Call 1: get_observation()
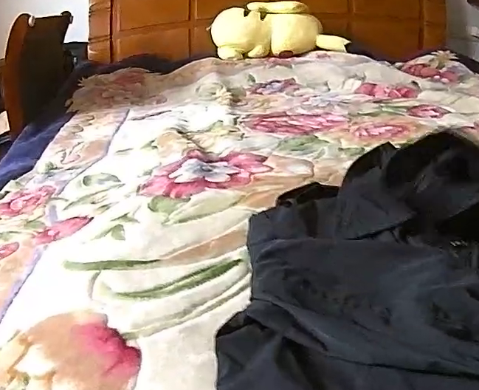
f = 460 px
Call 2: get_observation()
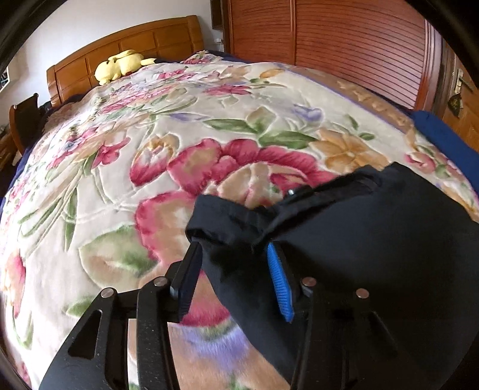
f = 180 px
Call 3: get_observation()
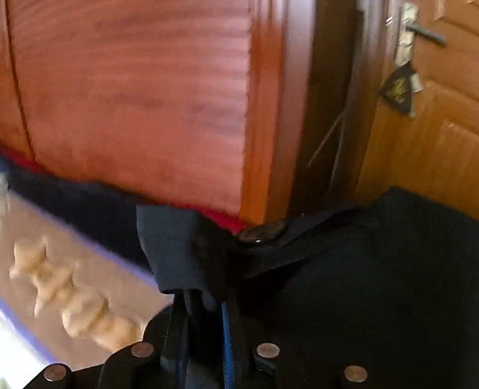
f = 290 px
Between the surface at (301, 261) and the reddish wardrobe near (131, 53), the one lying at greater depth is the reddish wardrobe near (131, 53).
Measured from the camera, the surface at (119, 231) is 0.3 m away.
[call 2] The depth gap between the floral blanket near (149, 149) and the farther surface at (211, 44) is 0.9 m.
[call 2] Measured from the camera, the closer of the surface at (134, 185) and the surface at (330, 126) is the surface at (134, 185).
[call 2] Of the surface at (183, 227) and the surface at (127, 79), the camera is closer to the surface at (183, 227).
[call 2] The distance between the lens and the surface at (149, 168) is 0.2 m.
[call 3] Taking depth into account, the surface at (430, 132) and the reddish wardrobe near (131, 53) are 0.7 m apart.
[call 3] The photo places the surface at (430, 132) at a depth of 0.6 m.
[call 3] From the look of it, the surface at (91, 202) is 0.4 m from the camera.
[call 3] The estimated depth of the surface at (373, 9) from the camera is 0.5 m.
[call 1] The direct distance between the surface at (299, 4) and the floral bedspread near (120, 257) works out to 1.2 m.
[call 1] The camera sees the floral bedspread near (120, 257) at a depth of 0.4 m.
